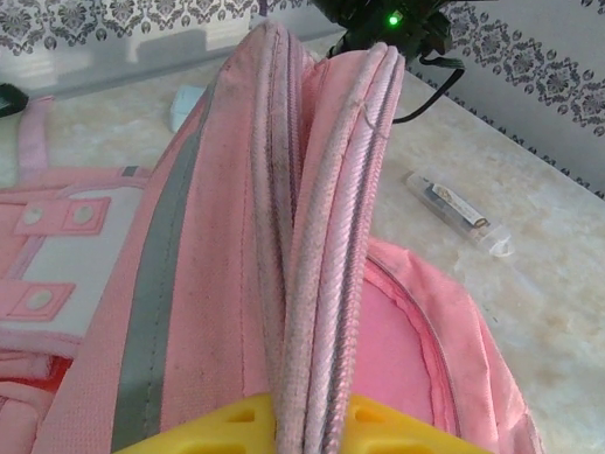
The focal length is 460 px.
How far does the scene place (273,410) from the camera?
0.263 ft

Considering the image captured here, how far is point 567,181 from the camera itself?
642 mm

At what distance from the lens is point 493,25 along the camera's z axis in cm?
72.0

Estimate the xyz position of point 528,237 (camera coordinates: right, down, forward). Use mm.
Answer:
(264, 13, 536)

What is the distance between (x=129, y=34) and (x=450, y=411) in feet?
1.808

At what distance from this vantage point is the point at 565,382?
0.404 meters

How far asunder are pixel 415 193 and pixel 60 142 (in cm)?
39.1

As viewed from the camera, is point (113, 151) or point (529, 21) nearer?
point (113, 151)

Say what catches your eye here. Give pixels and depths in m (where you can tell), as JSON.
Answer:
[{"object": "bag", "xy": [320, 258], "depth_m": 0.080}, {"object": "small clear tube", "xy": [458, 209]}]

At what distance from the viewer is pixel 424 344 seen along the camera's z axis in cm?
29.6

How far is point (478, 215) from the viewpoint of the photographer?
51.3 cm

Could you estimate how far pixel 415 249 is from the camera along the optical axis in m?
0.480

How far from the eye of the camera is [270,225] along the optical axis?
10.4 centimetres

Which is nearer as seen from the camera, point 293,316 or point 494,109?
point 293,316

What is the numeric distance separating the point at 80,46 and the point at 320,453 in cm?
59.2

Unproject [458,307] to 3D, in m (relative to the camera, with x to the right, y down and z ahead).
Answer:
(0.100, 0.052, 0.292)

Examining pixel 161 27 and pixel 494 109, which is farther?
pixel 494 109

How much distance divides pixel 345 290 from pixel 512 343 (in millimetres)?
402
